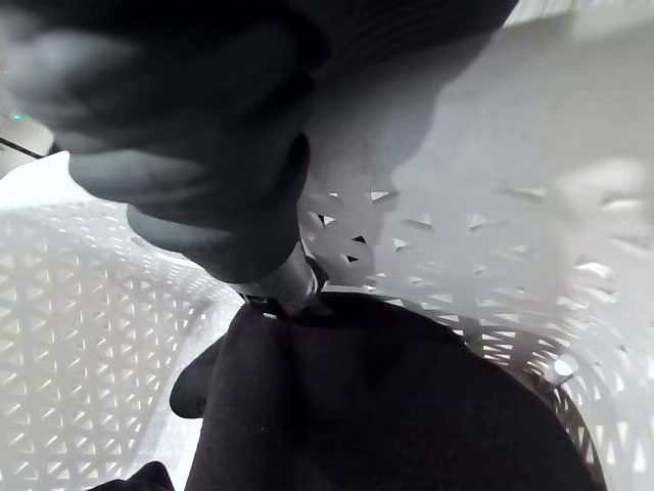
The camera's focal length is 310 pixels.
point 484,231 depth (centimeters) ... 8
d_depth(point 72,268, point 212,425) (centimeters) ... 12
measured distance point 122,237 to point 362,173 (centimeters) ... 17
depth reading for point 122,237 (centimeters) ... 19
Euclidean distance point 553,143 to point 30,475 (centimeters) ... 32
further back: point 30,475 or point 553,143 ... point 30,475
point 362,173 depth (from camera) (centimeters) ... 8
